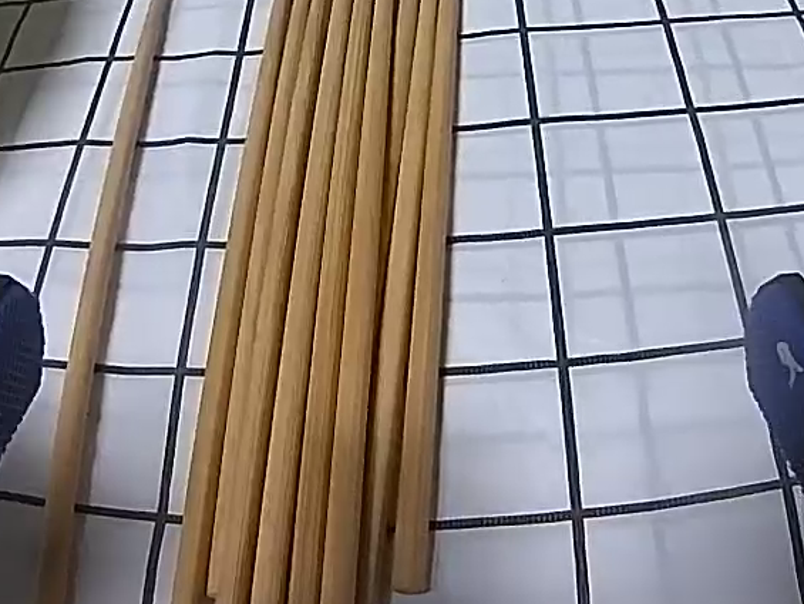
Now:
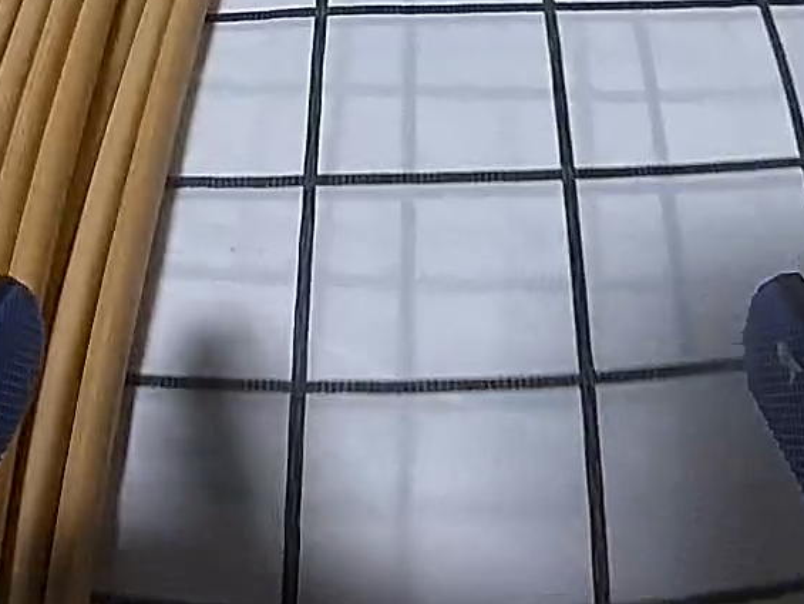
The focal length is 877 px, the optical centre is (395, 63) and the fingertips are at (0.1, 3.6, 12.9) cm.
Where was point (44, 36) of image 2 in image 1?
[338, 145]
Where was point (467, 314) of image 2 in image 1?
[670, 306]
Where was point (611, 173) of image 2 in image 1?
[749, 213]
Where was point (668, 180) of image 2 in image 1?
[787, 215]
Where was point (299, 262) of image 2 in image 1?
[550, 285]
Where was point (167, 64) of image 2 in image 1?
[433, 163]
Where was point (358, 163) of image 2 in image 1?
[580, 219]
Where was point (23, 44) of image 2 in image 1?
[322, 151]
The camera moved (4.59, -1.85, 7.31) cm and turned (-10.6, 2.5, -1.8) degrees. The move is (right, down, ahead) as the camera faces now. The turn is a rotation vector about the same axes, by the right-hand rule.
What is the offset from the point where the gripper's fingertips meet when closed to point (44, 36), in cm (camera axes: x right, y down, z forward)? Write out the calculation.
Match in image 1: (338, 145)
Lens distortion: too large to triangulate
Depth by eye ~ 17.5 cm
Right of the camera ~ -7.4 cm
Down from the camera ~ -0.6 cm
Offset = (right, down, depth) - fingertips = (-7.4, -0.6, 17.5) - (0.1, 3.6, 12.9) = (-7.5, -4.2, 4.6) cm
If I closed now, would that point be between the fingertips? no
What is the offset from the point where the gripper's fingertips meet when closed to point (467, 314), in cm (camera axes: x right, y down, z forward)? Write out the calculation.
Match in image 1: (670, 306)
Lens distortion: too large to triangulate
Depth by eye ~ 14.3 cm
Right of the camera = (x - centre x) * depth / focal length = (467 - 395) * 14.3 / 877 = 1.2 cm
Down from the camera = (y - centre y) * depth / focal length = (314 - 63) * 14.3 / 877 = 4.1 cm
Offset = (right, down, depth) - fingertips = (1.2, 4.1, 14.3) - (0.1, 3.6, 12.9) = (1.1, 0.5, 1.4) cm
If I closed now, would that point be between the fingertips? maybe
